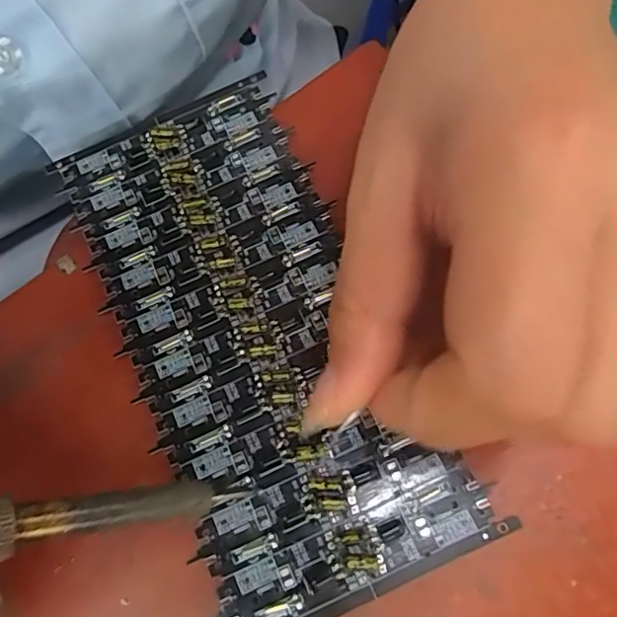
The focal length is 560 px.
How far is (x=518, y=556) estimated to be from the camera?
0.147 metres

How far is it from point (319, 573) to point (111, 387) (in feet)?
0.264

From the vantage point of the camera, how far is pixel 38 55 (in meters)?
0.166

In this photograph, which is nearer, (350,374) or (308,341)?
(350,374)

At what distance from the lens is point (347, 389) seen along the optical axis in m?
0.123

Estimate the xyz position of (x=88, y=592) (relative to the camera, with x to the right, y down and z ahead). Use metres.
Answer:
(-0.060, 0.078, 0.147)

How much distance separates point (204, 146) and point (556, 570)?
0.163 m

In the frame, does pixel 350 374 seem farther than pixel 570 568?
No

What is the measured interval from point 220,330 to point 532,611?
0.364 ft

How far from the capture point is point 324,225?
17.9 centimetres

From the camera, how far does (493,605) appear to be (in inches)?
5.65

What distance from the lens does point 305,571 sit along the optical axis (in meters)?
0.144

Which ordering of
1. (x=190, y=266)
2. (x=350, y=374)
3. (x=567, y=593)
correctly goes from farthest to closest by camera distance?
(x=190, y=266), (x=567, y=593), (x=350, y=374)

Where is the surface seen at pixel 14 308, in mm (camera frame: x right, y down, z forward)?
(-97, 0, 178)

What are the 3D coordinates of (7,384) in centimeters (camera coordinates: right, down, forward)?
(-9.4, 2.4, 16.7)

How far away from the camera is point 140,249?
0.178 meters

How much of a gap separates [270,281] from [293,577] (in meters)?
0.084

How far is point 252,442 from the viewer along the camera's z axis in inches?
6.16

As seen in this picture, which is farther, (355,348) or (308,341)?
(308,341)

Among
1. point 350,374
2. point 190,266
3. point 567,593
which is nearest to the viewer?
point 350,374

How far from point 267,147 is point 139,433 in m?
0.102

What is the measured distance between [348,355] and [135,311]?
7.9 cm

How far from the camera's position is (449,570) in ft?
0.483
